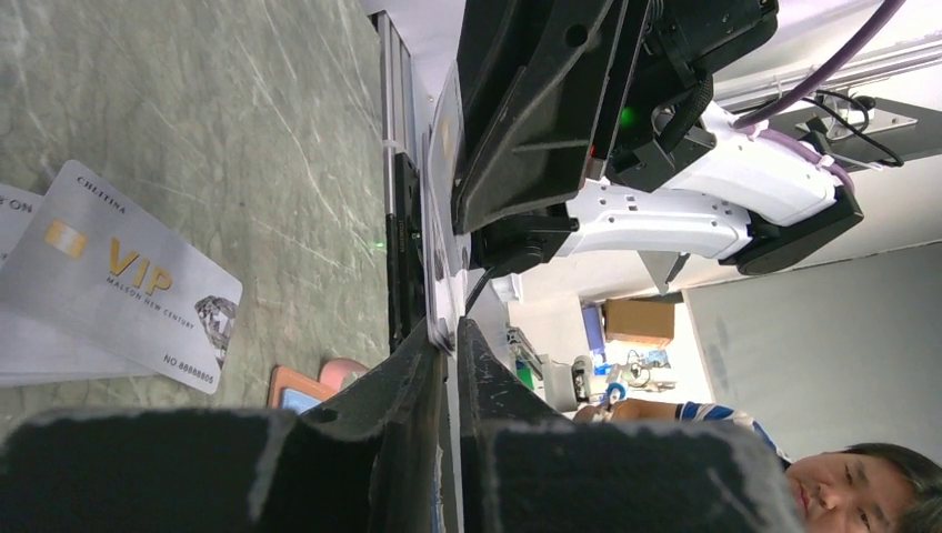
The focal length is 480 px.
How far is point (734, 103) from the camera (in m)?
0.71
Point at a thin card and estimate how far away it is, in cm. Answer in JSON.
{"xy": [106, 277], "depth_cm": 16.0}
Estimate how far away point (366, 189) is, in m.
0.41
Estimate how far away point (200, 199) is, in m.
0.22
